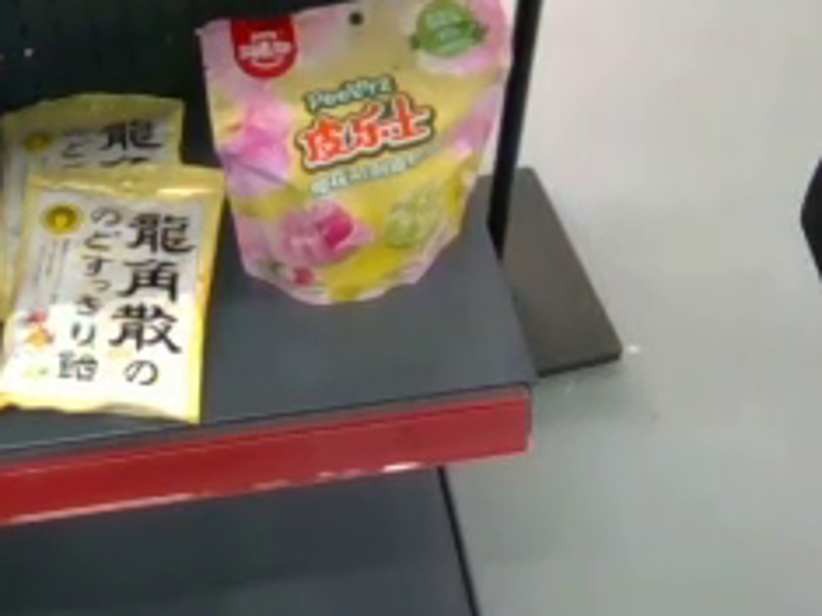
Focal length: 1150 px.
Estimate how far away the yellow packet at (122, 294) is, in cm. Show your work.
True size: about 12.1 cm
Edges: (18, 282), (206, 304)
Apparent size = sqrt((206 - 18)^2 + (304 - 282)^2) = 189 px
Depth = focal length * true size / apparent size = 1150 * 12.1 / 189 = 73.6 cm
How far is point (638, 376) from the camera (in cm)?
130.0
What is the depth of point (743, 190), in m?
1.459
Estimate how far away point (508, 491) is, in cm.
121.3
